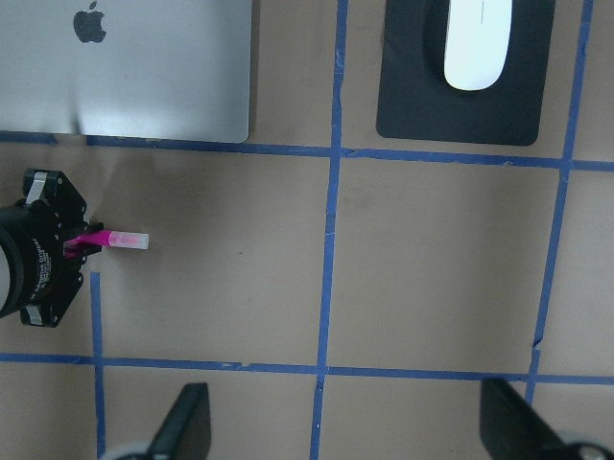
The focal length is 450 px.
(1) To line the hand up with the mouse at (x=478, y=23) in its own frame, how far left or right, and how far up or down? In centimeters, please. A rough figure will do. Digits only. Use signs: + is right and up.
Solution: +14, +22
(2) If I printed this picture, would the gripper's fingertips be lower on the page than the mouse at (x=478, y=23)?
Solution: yes
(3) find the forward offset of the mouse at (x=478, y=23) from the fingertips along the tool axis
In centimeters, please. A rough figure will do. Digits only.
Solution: 28
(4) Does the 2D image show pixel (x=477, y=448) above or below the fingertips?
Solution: below
